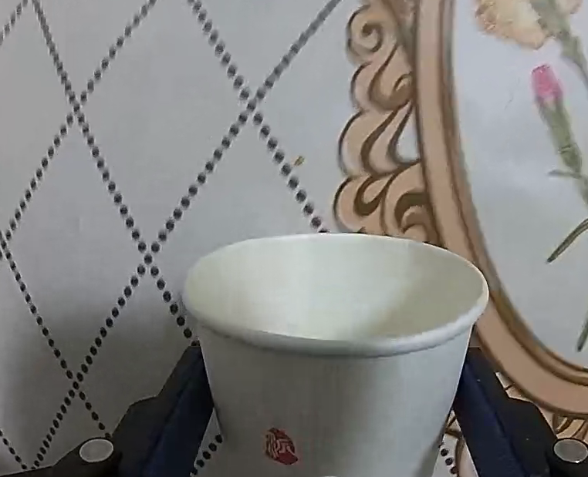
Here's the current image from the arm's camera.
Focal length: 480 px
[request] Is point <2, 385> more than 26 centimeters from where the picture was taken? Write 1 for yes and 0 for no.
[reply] 0
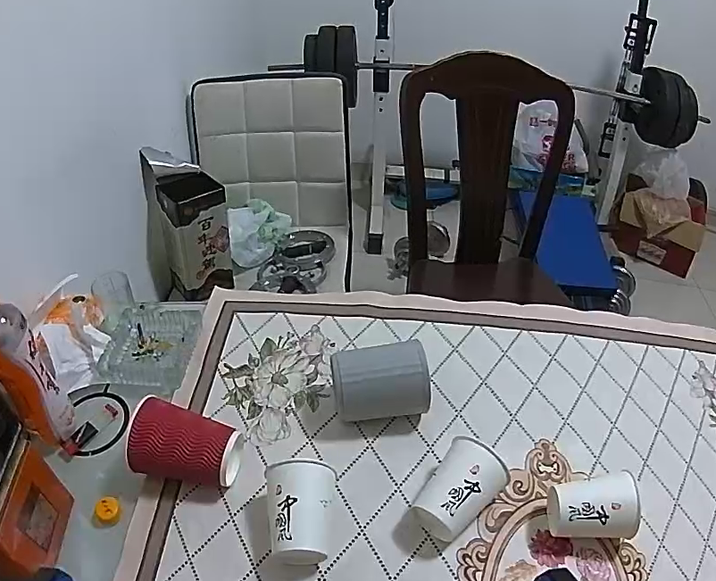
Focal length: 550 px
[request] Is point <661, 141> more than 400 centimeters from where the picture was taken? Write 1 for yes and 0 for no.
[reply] 0
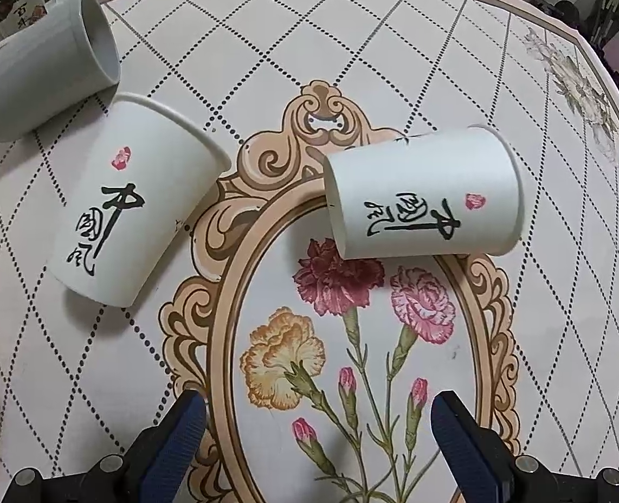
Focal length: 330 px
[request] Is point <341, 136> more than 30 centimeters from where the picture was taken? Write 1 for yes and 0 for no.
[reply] 0
